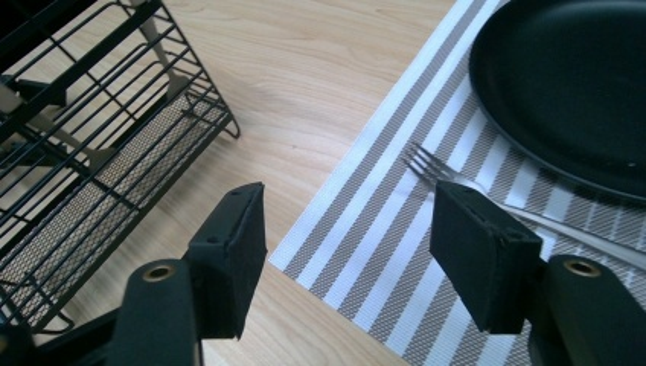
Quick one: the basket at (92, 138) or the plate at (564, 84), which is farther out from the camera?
The plate
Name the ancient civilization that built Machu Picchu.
The Inca civilization built Machu Picchu.
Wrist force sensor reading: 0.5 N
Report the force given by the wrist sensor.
0.5 N
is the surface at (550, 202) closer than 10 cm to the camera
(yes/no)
No
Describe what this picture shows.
A black gripper is seen over a light wooden table with a black wire rack on the left and a fork and a black plate on a grey and white striped mat on the right.
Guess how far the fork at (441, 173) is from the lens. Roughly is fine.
Approx. 24 cm
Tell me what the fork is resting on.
The fork is resting on a striped placemat.
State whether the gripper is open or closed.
The gripper is open.
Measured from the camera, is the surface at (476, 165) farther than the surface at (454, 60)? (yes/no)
No
